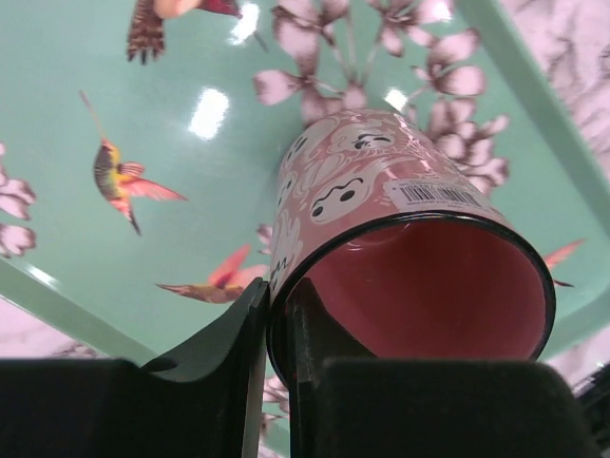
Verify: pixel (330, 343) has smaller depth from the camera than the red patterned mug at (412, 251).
yes
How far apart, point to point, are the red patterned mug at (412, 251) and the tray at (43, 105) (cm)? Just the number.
20.2
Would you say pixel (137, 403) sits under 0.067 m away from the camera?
yes
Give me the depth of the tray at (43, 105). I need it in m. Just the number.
0.210
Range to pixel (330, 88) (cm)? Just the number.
21.3
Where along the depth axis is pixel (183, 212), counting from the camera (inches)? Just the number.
9.6
